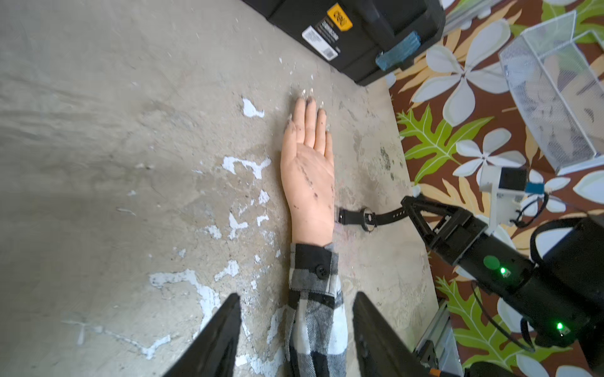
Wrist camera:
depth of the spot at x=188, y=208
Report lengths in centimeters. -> 17.6
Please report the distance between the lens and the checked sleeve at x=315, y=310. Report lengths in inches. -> 7.4
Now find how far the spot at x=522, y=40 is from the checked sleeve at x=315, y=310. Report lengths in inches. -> 24.9
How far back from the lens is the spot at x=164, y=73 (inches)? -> 7.3
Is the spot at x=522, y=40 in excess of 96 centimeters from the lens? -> nope
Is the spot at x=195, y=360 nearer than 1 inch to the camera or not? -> nope
